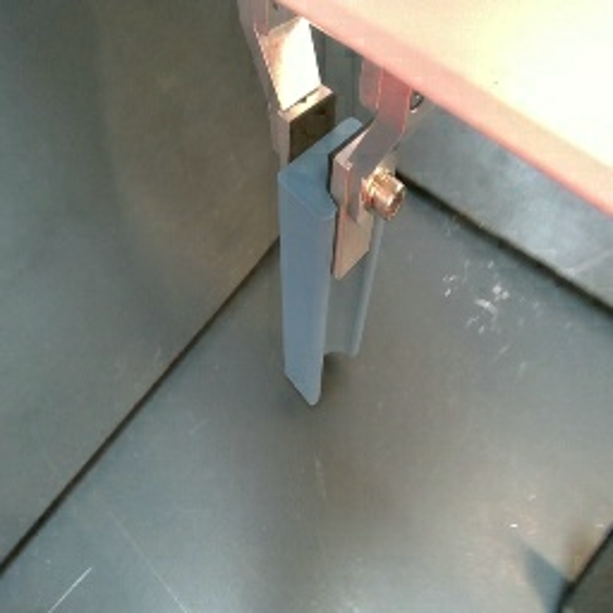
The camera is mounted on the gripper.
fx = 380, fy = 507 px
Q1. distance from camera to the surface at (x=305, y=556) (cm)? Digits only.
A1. 17.6

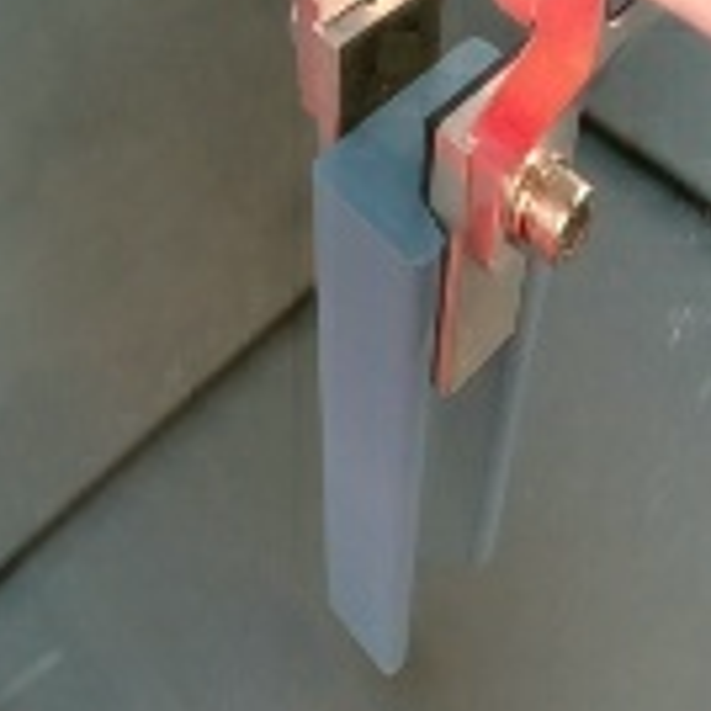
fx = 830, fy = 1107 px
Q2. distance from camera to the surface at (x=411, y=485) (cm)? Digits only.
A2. 16.0

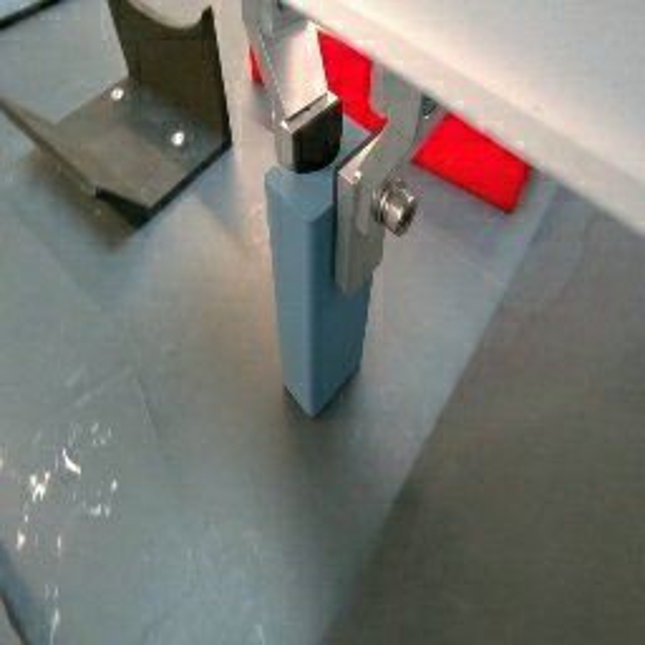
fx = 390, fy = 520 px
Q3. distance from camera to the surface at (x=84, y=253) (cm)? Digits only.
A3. 25.1

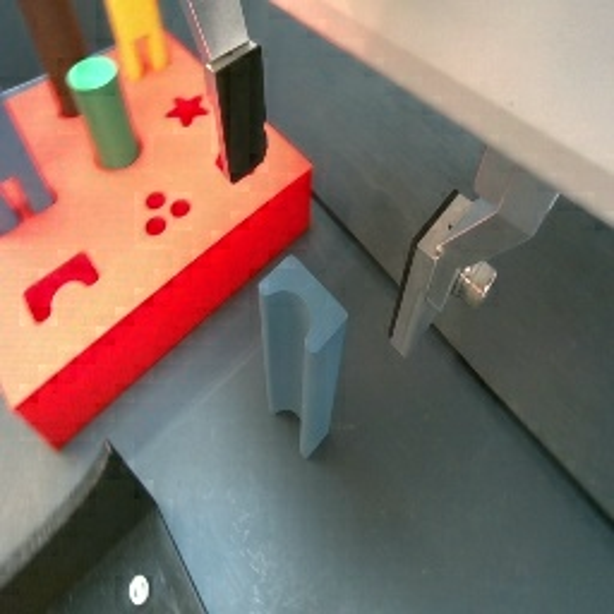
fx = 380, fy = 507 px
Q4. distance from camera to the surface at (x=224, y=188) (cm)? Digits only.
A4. 27.9

